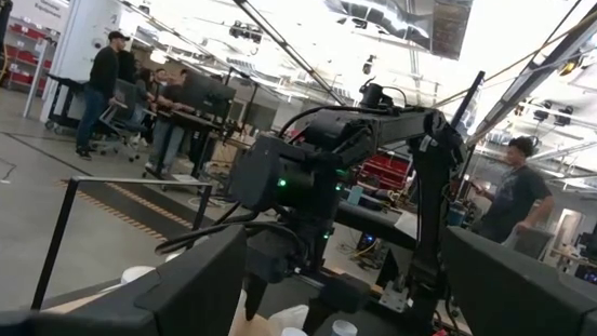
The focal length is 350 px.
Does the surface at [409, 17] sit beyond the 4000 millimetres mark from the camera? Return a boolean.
False
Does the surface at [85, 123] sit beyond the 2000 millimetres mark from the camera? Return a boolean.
True
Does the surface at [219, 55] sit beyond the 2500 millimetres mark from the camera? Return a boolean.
True
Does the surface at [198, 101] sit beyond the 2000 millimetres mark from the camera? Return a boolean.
True
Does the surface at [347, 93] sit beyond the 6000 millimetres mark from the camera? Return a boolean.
False
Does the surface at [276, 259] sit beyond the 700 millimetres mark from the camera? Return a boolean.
False
